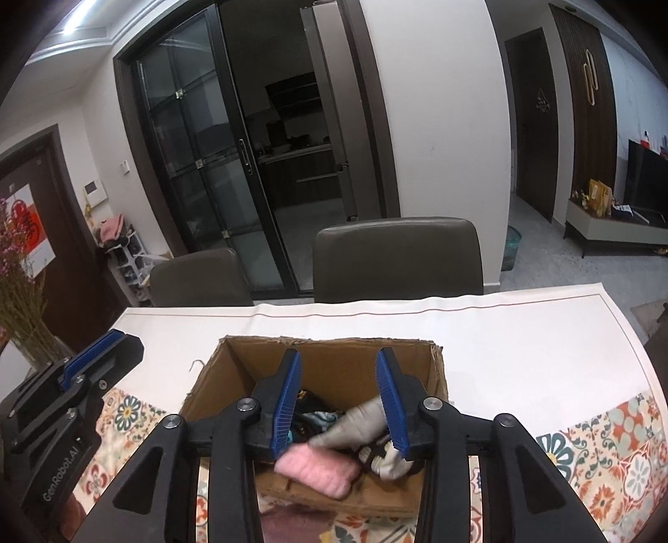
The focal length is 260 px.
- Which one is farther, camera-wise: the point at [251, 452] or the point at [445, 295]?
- The point at [445, 295].
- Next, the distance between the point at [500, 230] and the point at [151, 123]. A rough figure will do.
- About 221 cm.
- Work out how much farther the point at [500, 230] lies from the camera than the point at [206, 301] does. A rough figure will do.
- Looks like 52 cm.
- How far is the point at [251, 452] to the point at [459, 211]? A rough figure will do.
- They're about 132 cm apart.
